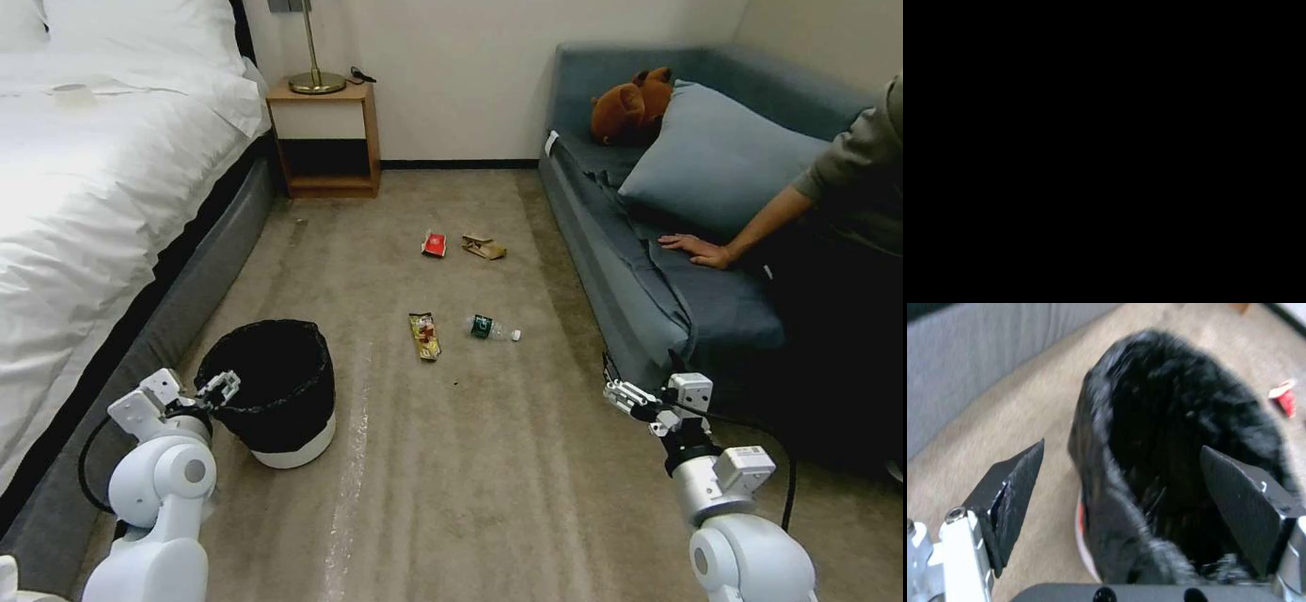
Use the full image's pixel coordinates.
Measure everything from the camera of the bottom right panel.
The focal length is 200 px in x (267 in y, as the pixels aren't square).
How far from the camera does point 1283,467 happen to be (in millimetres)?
242

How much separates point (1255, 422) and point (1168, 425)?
12.8 centimetres

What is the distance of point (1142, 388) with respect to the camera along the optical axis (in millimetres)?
327

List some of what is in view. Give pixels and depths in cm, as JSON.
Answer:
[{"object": "bin", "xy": [1189, 406], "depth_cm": 32.9}]

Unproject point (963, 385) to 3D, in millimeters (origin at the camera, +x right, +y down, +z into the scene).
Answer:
(-282, -98, 391)

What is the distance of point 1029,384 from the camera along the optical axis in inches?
20.37

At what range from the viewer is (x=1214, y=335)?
94.0cm

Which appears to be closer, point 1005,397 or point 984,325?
point 984,325

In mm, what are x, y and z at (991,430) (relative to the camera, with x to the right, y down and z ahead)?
(-253, -37, 440)

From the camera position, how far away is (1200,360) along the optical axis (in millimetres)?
299

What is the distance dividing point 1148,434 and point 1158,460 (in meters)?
0.049

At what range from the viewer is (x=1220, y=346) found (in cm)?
91.2

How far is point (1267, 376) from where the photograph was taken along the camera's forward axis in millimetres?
934

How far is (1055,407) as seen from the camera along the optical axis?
1.699ft

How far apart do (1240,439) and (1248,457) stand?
2.2 centimetres

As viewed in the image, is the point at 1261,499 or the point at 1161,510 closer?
the point at 1261,499

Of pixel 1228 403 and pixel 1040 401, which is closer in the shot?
pixel 1228 403
